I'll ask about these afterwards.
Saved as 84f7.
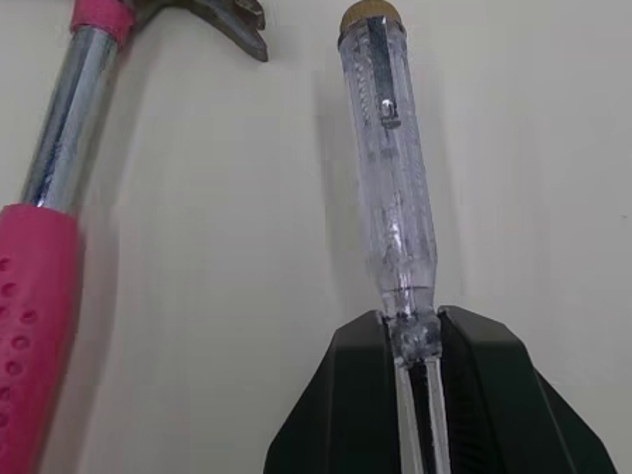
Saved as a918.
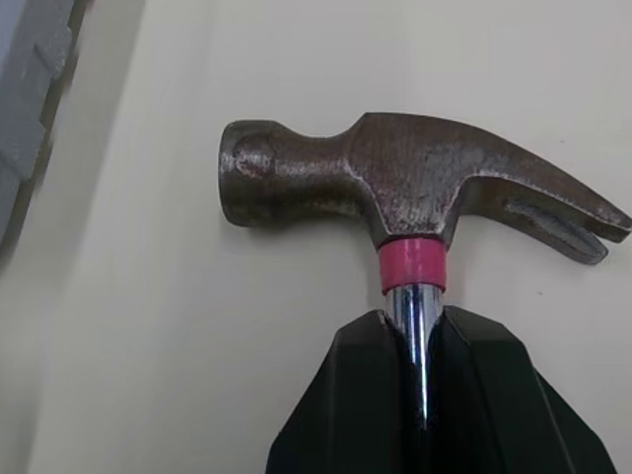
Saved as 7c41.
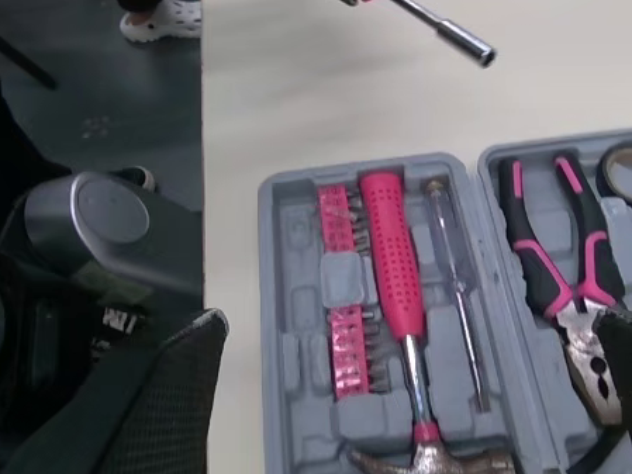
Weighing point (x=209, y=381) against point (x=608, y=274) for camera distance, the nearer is point (x=209, y=381).
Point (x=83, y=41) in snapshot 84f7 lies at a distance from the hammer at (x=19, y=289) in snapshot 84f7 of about 5.6 cm.
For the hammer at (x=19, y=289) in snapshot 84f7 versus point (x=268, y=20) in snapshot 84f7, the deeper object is point (x=268, y=20) in snapshot 84f7.
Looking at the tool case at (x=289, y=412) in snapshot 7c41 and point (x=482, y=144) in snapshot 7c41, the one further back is point (x=482, y=144) in snapshot 7c41.
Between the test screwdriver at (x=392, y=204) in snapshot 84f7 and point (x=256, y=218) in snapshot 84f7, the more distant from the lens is point (x=256, y=218) in snapshot 84f7.
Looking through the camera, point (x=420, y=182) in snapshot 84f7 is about 10.1 cm away.
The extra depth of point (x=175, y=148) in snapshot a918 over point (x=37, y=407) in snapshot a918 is 2.1 cm.
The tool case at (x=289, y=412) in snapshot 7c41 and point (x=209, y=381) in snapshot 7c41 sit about 17.7 cm from each other.
